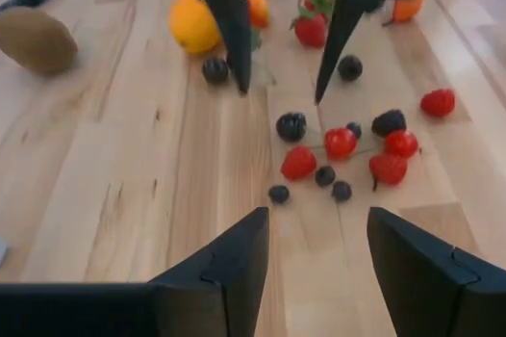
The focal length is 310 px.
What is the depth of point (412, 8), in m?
0.343
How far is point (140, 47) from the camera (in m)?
0.346
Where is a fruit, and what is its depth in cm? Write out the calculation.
Pixel: (298, 167)
Edges: (285, 176), (310, 151)
Size in pixels = sqrt((310 - 285)^2 + (176 - 151)^2) = 35 px
Physical size: about 2.6 cm
Depth = focal length * physical size / size in pixels = 310 * 2.6 / 35 = 23.0 cm
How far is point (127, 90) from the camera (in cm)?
30.7
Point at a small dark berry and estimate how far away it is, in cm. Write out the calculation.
Pixel: (291, 120)
Edges: (276, 127), (305, 127)
Size in pixels = 305 - 276 = 29 px
Physical size: about 2.3 cm
Depth = focal length * physical size / size in pixels = 310 * 2.3 / 29 = 24.6 cm
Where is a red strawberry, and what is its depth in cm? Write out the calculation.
Pixel: (388, 165)
Edges: (371, 172), (406, 166)
Size in pixels = sqrt((406 - 371)^2 + (172 - 166)^2) = 36 px
Physical size: about 2.5 cm
Depth = focal length * physical size / size in pixels = 310 * 2.5 / 36 = 21.5 cm
